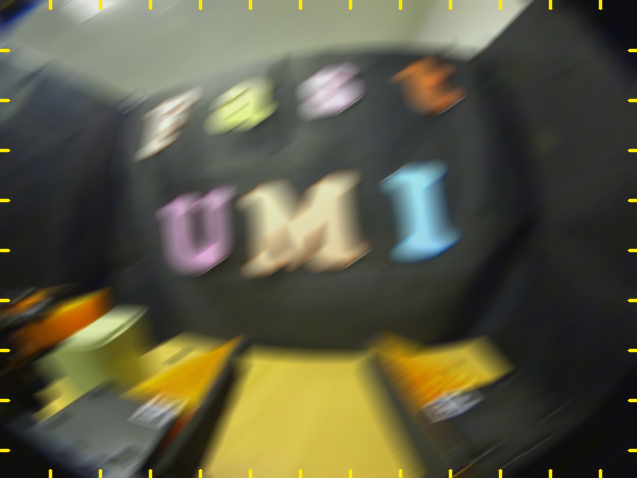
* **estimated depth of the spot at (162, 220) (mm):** 876
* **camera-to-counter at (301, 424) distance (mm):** 388
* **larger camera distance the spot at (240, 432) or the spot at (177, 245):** spot at (177, 245)
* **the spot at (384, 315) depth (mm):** 703
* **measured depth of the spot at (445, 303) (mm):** 672
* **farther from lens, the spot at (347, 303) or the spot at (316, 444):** spot at (347, 303)
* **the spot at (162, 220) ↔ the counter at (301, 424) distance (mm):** 898
